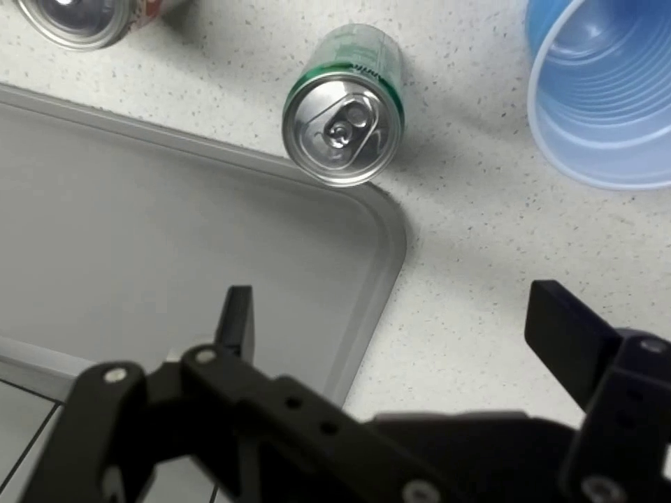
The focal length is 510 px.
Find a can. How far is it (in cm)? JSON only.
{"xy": [344, 110], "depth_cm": 22.4}
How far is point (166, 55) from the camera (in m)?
0.331
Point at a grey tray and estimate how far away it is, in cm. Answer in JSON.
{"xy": [89, 219], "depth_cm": 41.7}
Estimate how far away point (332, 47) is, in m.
0.251
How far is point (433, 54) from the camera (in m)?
0.303
